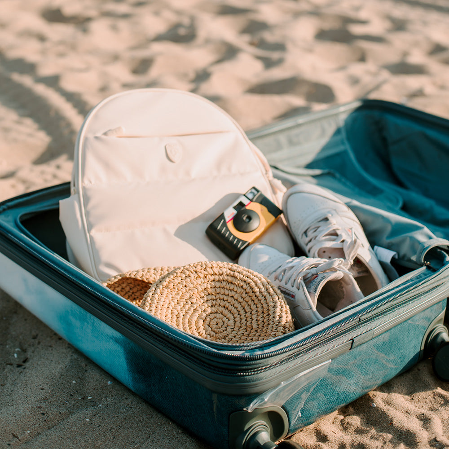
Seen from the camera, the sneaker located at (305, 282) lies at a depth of 103.5 cm.
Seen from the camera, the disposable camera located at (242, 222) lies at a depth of 116.7 cm.
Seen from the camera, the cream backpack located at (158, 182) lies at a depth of 116.7 cm.
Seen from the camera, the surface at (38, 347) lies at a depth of 113.4 cm.
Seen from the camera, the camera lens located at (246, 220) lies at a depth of 117.0 cm.
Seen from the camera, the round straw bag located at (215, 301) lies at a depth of 101.4 cm.
